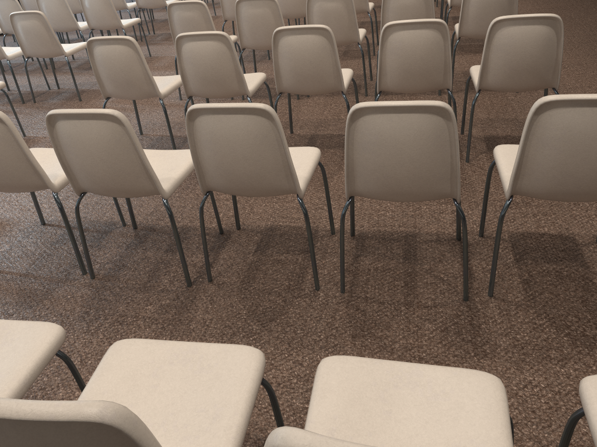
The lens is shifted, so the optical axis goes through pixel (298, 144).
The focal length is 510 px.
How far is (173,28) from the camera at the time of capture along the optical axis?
4402mm

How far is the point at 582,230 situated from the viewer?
242 centimetres

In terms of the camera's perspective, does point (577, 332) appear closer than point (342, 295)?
Yes

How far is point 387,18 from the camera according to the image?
13.0 ft

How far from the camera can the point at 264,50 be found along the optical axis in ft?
19.8

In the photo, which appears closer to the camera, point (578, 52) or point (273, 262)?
point (273, 262)

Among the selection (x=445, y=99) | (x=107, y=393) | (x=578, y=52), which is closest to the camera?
(x=107, y=393)

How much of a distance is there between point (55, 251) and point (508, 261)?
2.25 m

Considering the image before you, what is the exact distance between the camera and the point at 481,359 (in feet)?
5.97

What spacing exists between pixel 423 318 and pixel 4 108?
461 centimetres

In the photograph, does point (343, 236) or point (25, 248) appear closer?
point (343, 236)

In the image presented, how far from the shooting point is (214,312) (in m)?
2.16

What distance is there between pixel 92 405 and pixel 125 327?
150cm

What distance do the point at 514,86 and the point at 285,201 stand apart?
4.72 feet

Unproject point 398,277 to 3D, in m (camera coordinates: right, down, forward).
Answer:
(0.44, 0.59, 2.24)

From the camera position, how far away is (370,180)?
1905 mm

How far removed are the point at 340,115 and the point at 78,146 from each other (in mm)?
2322

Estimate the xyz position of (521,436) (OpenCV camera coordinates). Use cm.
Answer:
(68, 89, 155)

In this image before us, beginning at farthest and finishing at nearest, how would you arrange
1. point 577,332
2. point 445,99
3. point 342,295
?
point 445,99
point 342,295
point 577,332

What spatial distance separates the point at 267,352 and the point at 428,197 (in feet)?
2.77

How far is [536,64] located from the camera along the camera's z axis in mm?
2746

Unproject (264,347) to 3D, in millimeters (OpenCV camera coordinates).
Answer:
(-129, 780, 1966)

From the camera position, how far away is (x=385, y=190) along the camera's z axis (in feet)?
6.29
